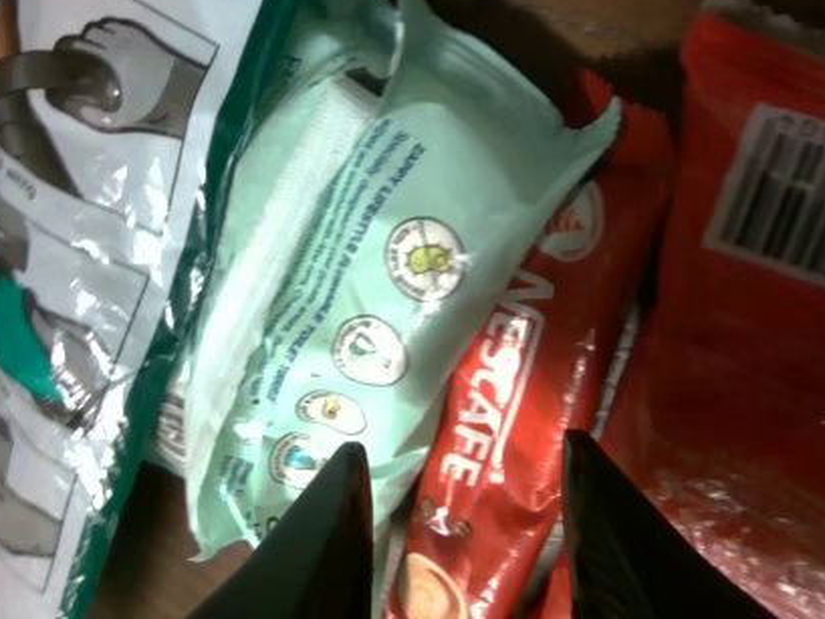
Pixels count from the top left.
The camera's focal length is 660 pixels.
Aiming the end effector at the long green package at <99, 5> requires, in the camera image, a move up.
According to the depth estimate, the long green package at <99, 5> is 11.4 cm from the camera.
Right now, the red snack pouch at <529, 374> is 2.5 cm from the gripper tips.
